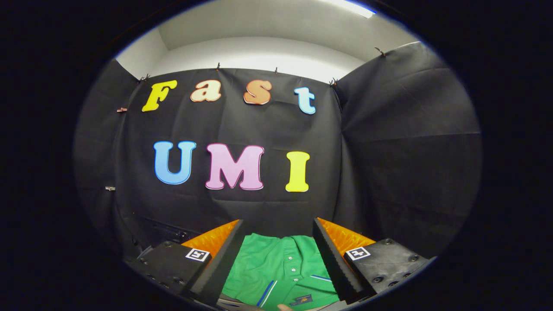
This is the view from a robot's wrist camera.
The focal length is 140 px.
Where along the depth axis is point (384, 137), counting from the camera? I'd estimate 0.59 meters.
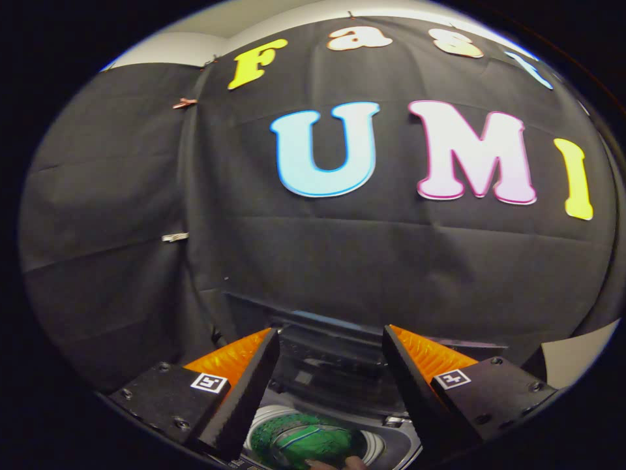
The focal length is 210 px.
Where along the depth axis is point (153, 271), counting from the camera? I'd estimate 0.70 meters.
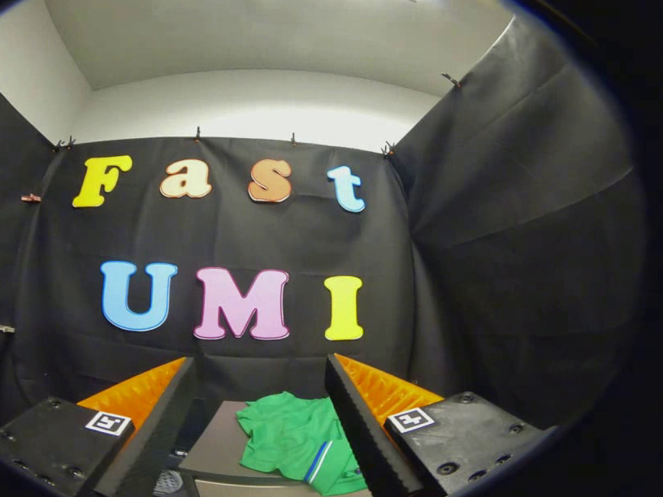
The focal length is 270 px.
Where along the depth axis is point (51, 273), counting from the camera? I'd estimate 0.64 meters.
